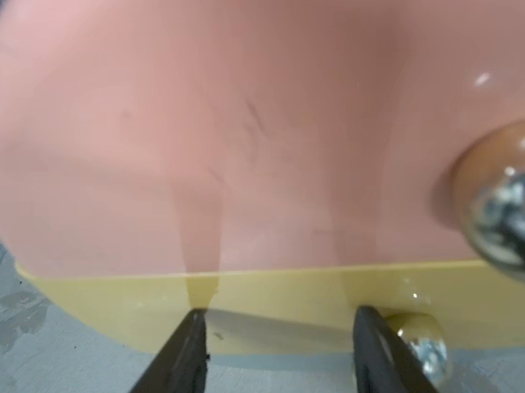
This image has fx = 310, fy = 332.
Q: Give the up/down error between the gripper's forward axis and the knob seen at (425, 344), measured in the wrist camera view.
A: 0.001 m down.
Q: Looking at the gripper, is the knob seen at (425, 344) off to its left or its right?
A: Right.
